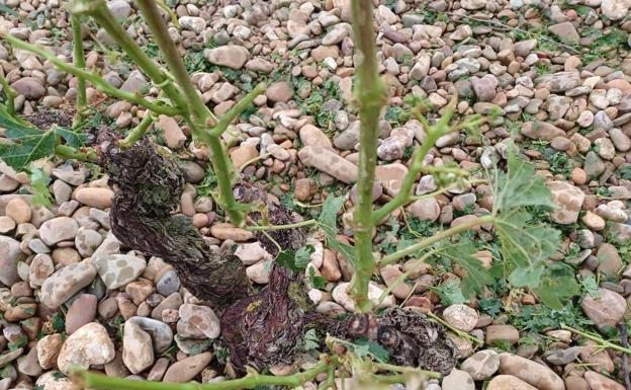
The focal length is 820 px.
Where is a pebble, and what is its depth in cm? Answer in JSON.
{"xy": [86, 347], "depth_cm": 96.2}
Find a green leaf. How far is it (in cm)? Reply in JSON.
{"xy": [333, 228], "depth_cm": 83.0}
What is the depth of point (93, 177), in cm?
116.6
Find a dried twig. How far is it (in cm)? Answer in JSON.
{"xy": [513, 29], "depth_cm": 134.7}
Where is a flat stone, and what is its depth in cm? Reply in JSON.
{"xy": [329, 163], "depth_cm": 115.1}
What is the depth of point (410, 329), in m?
0.868
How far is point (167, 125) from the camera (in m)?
1.205
